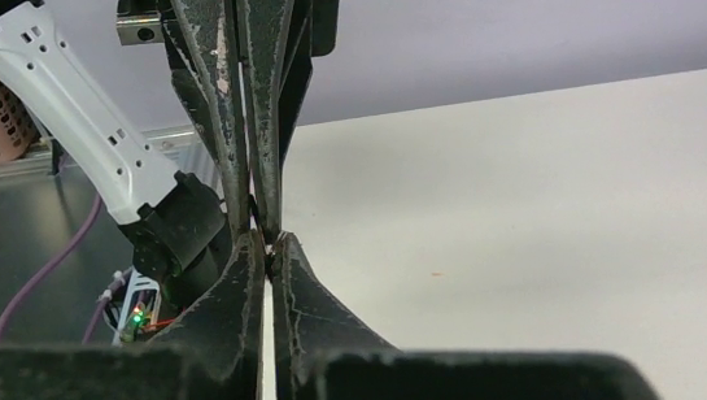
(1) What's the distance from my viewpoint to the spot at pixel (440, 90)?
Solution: Looks like 32.3 inches.
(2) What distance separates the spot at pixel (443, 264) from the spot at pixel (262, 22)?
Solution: About 18.8 inches apart.
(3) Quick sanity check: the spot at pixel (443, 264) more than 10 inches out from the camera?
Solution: yes
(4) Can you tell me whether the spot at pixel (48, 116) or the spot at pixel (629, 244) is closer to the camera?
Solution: It's the spot at pixel (48, 116).
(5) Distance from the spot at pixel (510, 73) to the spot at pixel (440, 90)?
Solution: That's roughly 3.8 inches.
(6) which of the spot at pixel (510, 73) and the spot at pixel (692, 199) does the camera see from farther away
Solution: Farther: the spot at pixel (510, 73)
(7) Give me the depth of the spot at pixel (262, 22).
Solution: It's about 5.6 inches away.
